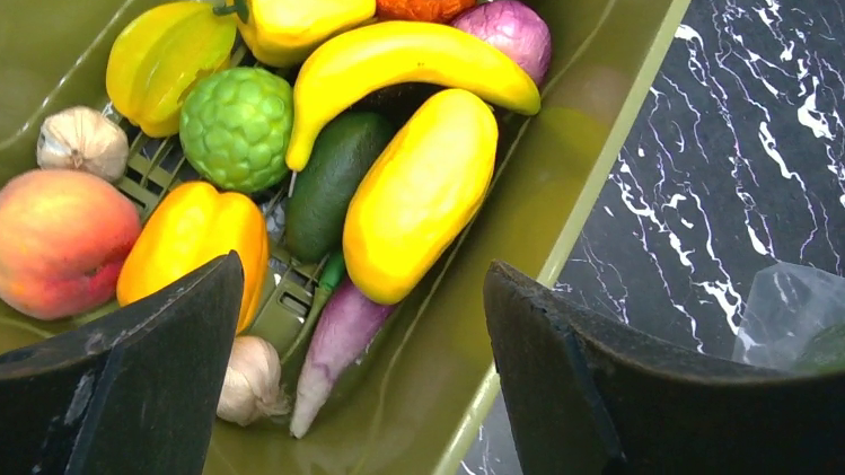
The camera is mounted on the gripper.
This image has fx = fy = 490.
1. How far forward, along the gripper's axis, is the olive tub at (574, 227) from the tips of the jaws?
1.6in
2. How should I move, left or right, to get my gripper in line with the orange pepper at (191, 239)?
left
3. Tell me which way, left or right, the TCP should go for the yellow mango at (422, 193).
right
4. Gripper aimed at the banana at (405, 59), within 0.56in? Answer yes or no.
no
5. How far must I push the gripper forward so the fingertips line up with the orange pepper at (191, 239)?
2.7in
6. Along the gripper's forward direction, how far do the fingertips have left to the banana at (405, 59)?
5.5in
